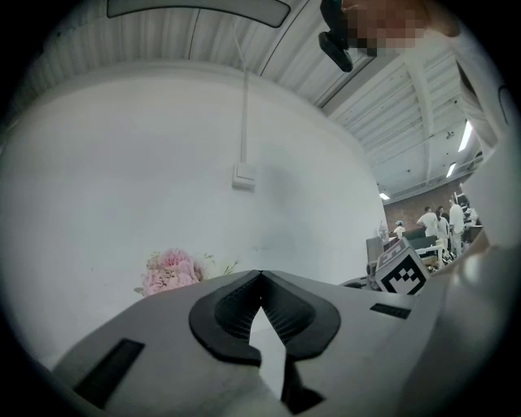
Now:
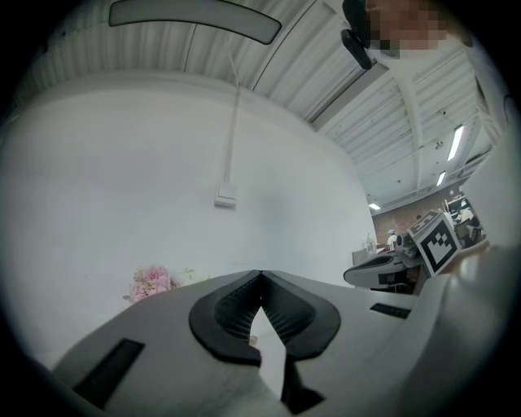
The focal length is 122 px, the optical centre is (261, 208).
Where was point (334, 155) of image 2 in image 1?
[345, 141]
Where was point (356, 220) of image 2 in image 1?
[369, 208]
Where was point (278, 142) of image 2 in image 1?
[291, 125]
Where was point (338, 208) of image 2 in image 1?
[351, 195]
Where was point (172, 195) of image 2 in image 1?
[187, 176]
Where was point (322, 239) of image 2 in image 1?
[338, 225]
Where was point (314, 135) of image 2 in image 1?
[325, 121]
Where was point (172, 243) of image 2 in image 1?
[187, 228]
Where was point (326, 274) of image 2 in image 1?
[341, 262]
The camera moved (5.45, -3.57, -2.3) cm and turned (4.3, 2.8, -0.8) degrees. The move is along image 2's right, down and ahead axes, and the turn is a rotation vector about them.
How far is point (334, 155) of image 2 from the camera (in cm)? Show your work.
In image 1: (345, 141)
Lens distortion: too large to triangulate
Estimated depth ≈ 140.6 cm
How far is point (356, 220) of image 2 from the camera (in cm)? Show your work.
In image 1: (369, 208)
Lens distortion: too large to triangulate
Estimated depth ≈ 112.8 cm
